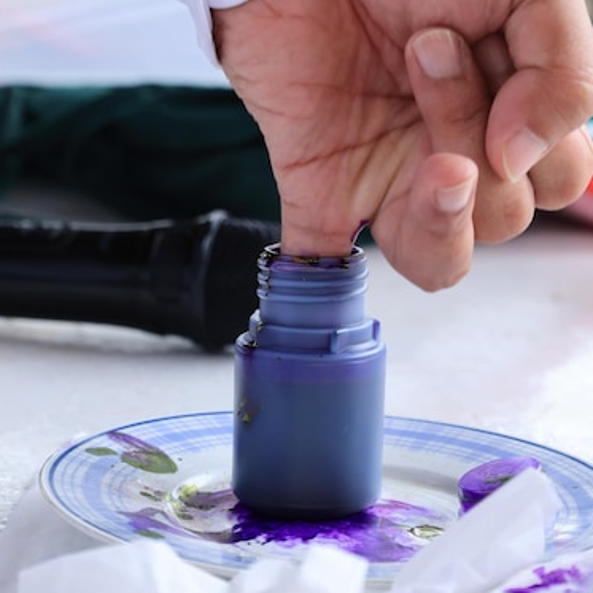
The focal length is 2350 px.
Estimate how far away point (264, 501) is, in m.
0.641
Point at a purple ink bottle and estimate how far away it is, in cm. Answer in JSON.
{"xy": [309, 391], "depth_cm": 63.2}
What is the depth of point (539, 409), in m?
0.782
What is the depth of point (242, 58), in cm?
71.4
